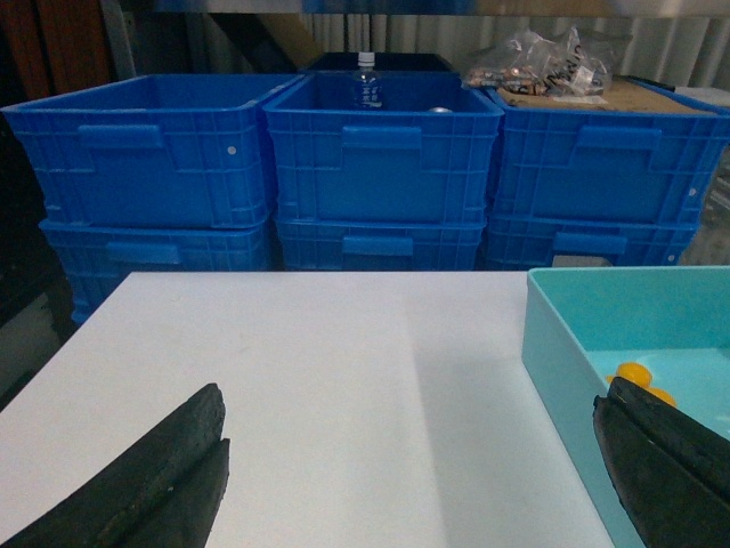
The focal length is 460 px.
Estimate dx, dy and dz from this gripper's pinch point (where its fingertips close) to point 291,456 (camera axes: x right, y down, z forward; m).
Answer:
(-0.079, 0.116, 0.286)

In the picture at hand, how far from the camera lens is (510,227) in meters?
0.705

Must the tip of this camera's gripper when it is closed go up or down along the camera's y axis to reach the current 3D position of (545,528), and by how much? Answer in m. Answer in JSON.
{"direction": "down", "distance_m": 0.148}

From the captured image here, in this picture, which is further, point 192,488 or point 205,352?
point 205,352

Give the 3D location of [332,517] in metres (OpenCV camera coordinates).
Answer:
(-0.032, 0.167, 0.340)

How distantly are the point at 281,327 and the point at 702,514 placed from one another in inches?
19.43

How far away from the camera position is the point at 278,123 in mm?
599

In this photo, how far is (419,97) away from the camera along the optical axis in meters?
0.947

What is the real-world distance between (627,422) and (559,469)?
1.052ft

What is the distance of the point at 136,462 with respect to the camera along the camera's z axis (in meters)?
0.076

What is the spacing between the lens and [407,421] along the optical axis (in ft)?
1.375

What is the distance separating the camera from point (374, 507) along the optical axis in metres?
0.347

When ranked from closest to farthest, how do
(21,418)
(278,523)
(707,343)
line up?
(278,523) < (21,418) < (707,343)

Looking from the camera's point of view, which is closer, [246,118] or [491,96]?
[246,118]

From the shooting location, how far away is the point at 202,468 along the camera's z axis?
0.091m

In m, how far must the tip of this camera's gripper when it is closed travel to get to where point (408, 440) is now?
0.319

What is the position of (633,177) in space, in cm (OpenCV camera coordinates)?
(36.2, -15.8, 65.9)

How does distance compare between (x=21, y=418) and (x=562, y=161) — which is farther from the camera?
(x=562, y=161)

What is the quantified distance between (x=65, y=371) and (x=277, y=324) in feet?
0.713

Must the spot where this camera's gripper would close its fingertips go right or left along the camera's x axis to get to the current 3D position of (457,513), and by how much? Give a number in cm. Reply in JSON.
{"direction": "right", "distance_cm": 5.1}

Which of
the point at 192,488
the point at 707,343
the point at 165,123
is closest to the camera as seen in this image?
the point at 192,488

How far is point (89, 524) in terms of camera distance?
6.4 cm

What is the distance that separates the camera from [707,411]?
42.9cm

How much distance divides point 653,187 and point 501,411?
0.447 meters

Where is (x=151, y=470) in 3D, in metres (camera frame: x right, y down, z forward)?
(-0.036, 0.029, 0.075)

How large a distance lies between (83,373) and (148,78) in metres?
0.622

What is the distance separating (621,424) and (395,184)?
57.0 centimetres
